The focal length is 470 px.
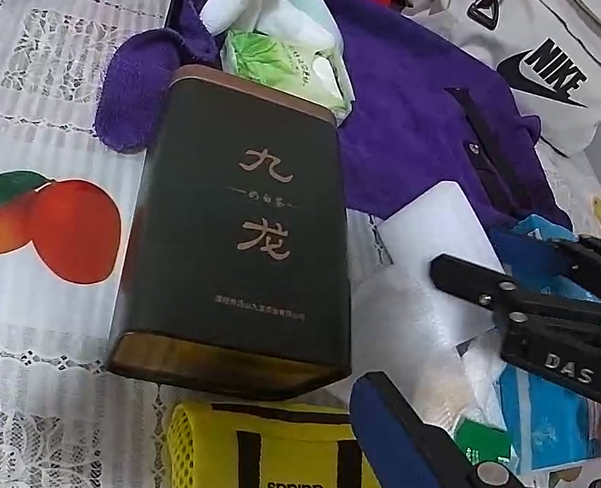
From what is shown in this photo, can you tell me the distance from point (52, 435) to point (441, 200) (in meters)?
0.216

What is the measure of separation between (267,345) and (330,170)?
83mm

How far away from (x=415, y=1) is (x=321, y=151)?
34.3cm

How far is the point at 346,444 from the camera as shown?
0.611ft

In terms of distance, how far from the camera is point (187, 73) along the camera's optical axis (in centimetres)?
18.2

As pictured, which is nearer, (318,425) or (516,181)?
(318,425)

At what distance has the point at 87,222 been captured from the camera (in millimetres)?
195

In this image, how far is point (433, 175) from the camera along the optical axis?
1.079 feet

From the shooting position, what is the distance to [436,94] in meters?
0.399

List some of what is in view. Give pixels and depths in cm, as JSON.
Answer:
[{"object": "dark tea box", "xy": [244, 237], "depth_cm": 15.4}, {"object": "grey Nike bag", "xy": [533, 54], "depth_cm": 42.0}]

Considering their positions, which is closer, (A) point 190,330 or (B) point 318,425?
(A) point 190,330

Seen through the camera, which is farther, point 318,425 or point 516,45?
point 516,45

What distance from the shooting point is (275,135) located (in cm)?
18.5

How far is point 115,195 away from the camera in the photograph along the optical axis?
0.208m

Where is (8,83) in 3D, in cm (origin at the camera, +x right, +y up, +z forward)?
(-15.3, 9.0, 20.6)

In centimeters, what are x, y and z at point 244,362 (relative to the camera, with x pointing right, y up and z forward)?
(-1.7, -3.8, 14.7)

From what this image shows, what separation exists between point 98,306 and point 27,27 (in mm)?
188

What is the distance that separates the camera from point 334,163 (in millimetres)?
196
